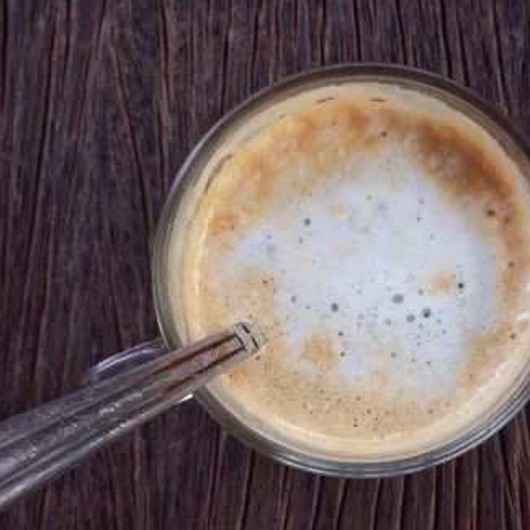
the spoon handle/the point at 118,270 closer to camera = the spoon handle
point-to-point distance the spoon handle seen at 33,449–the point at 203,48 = 10.7 cm
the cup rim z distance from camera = 34.0 cm
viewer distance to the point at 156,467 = 36.4 cm
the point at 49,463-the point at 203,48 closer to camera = the point at 49,463
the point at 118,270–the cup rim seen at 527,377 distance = 8.8 cm
